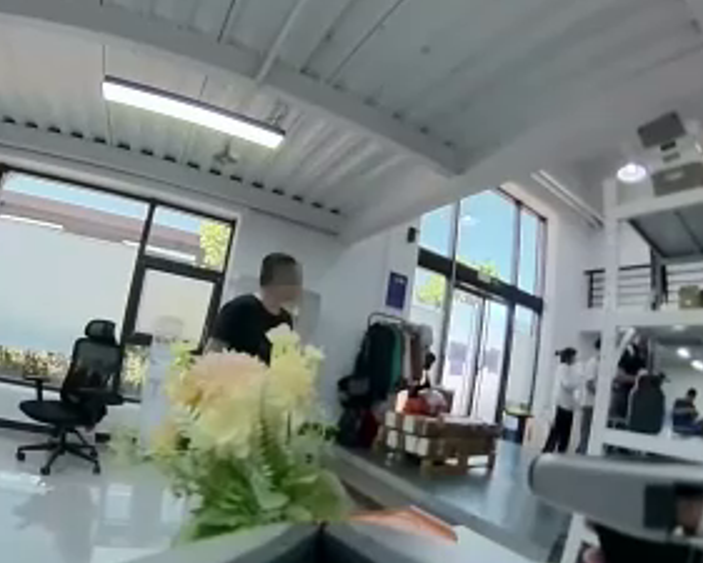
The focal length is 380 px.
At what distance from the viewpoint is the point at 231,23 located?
192.0 cm

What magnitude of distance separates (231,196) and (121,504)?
3.03 meters

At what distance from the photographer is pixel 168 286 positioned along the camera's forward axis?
3692mm

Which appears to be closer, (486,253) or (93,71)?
(93,71)

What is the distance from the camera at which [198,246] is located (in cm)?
390.3

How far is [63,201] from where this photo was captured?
3256mm

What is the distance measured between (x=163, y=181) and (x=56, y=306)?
5.467 ft

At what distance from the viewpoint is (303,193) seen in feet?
13.30

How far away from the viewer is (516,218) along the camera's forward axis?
6325mm

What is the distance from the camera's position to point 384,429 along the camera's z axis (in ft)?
11.61

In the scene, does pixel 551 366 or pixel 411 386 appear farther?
pixel 551 366

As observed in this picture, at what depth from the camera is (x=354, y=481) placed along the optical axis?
2824 millimetres

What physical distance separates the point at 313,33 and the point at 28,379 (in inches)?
148.40

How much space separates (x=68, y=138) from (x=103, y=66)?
51.59 inches

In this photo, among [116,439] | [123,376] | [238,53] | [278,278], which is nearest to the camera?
[278,278]

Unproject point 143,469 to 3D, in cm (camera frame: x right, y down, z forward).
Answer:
(-164.6, 147.2, 248.2)

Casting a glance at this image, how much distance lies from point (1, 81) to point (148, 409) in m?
3.05

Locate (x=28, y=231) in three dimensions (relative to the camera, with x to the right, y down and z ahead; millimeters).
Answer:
(-3213, -613, 3042)

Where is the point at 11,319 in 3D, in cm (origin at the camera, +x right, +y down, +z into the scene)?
(-330.9, 26.6, 283.3)

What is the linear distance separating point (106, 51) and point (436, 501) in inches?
149.95

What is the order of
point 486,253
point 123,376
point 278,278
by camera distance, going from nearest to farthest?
point 278,278
point 123,376
point 486,253

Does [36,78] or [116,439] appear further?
[116,439]

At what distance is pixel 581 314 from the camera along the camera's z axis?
671.7cm
